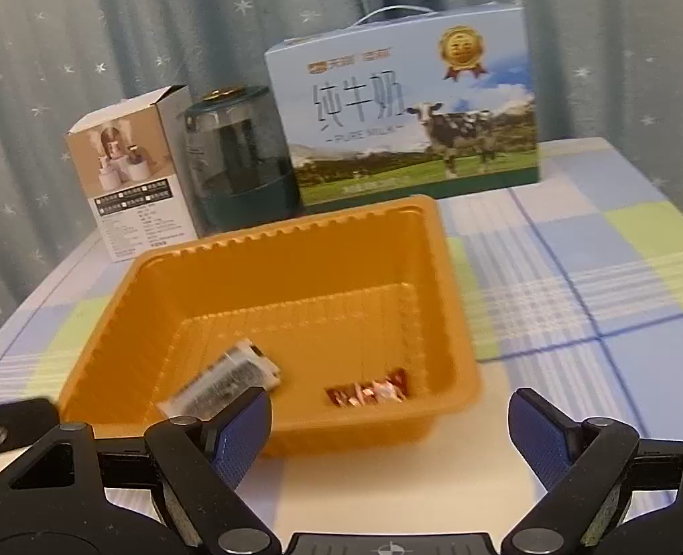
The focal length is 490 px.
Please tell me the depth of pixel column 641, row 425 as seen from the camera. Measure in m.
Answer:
0.247 m.
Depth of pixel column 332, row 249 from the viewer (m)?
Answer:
0.408 m.
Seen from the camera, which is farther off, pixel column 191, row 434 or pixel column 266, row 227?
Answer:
Pixel column 266, row 227.
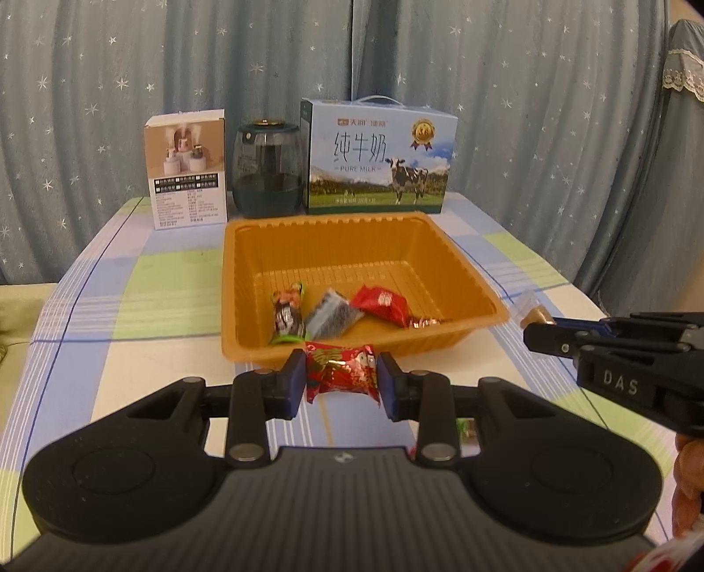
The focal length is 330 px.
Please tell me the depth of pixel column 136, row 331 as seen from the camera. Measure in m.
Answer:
0.313 m.
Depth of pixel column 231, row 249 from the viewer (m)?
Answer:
0.340 m.
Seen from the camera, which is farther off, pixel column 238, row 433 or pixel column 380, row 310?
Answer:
Pixel column 380, row 310.
